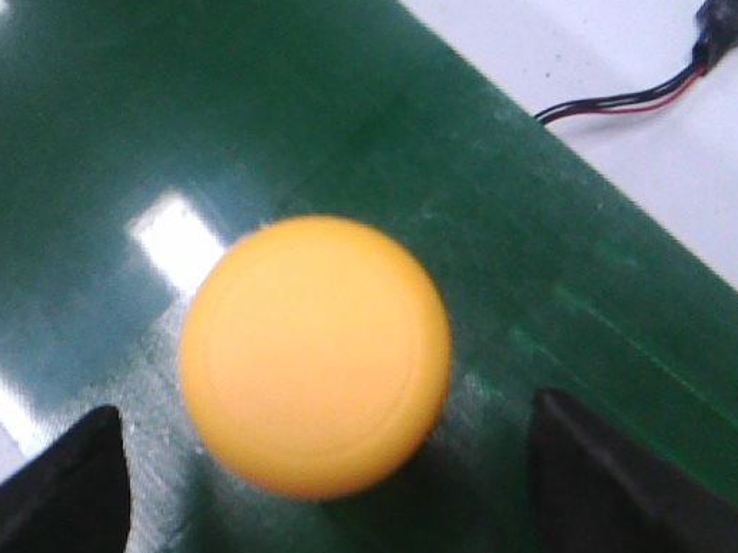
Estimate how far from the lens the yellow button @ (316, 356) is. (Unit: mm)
95 millimeters
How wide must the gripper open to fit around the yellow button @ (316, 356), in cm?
3.9 centimeters
